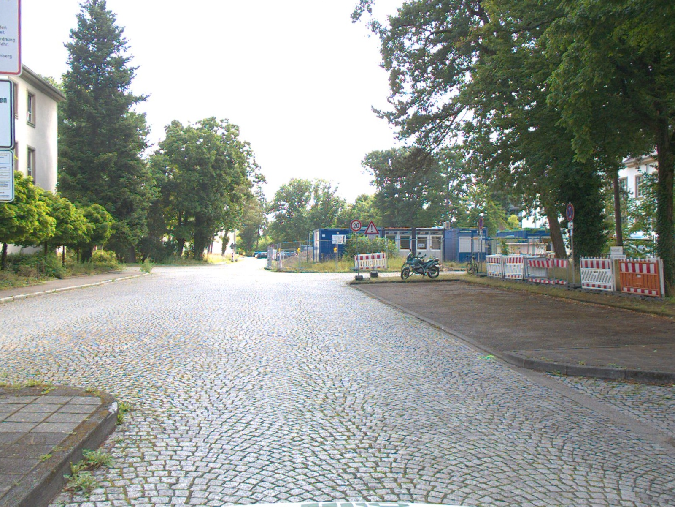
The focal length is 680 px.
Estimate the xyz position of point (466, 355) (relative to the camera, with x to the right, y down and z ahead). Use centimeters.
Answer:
(205, 154, 1090)

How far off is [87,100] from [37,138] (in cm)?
409

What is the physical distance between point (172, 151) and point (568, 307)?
6605 centimetres

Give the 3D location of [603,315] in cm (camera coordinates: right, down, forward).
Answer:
(628, 139, 1628)

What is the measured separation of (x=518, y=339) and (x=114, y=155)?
1408 inches

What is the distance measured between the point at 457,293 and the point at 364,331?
1159 centimetres

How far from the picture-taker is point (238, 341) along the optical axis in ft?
37.7

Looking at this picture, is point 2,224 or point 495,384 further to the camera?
point 2,224

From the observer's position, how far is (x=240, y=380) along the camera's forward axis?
8.12 m

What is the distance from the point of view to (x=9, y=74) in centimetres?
597

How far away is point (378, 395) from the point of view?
760 cm

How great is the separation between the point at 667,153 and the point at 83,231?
29181mm

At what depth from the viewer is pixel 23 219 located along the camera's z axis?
24.9 meters

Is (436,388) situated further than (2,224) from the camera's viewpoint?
No

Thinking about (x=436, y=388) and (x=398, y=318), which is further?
(x=398, y=318)

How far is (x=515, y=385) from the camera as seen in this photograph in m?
8.55

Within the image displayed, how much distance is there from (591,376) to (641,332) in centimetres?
446

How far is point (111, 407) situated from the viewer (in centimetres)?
575

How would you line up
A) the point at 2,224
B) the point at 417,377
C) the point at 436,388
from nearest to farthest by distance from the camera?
the point at 436,388 < the point at 417,377 < the point at 2,224

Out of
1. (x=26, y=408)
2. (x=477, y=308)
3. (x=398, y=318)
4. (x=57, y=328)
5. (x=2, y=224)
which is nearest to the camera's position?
(x=26, y=408)

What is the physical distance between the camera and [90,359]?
9188mm

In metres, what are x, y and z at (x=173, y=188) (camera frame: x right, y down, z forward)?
(-19.11, -7.23, 78.63)

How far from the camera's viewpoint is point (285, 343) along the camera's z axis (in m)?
11.4
